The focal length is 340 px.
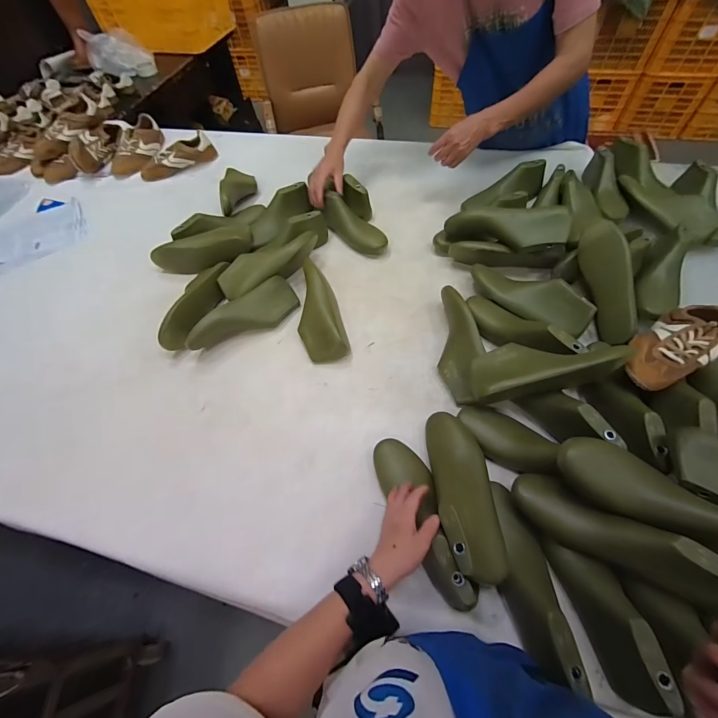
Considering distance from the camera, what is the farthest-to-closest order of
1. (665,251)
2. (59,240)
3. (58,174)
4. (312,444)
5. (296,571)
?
(58,174)
(59,240)
(665,251)
(312,444)
(296,571)

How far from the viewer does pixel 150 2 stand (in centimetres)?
165.8

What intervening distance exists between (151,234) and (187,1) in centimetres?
135.5

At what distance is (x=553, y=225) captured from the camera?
72.1 centimetres

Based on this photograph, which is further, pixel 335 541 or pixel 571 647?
pixel 335 541

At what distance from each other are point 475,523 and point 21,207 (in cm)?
160.5

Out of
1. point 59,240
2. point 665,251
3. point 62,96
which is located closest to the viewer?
point 665,251

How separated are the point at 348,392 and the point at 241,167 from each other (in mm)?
1167

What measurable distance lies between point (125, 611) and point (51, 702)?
48.9 centimetres

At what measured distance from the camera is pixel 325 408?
0.69 meters

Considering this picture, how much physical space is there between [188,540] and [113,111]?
179.5cm

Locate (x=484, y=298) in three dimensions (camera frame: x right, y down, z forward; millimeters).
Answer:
(278, -134, 752)

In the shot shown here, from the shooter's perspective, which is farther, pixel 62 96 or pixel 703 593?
pixel 62 96

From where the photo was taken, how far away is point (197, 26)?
173.4cm

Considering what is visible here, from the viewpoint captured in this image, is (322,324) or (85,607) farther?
(85,607)

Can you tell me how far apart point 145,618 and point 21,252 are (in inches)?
49.41

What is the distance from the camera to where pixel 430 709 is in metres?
0.21

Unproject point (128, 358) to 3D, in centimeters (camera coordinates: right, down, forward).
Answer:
(-51.8, -0.1, 76.2)

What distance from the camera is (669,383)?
56.2 centimetres

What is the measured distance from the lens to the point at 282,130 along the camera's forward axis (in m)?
1.87

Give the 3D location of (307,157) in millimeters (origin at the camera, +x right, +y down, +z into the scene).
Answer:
(-221, -867, 1462)

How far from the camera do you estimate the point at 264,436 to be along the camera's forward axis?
66.0 cm

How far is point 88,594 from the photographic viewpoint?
43.69 inches
